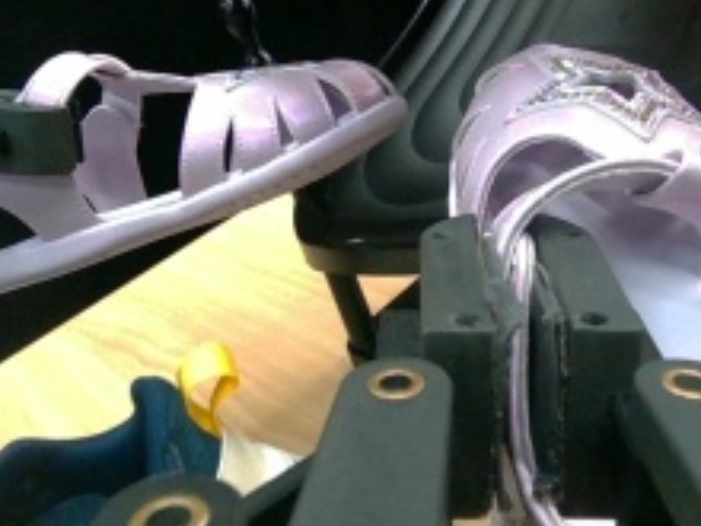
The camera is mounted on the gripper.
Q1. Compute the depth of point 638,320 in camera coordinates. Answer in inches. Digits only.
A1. 3.0

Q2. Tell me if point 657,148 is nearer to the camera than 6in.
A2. yep

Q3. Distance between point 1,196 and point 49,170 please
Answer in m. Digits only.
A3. 0.026

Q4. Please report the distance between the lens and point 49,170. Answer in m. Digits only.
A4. 0.253

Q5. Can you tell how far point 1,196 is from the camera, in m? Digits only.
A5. 0.265

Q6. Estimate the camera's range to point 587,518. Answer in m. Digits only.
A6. 0.078

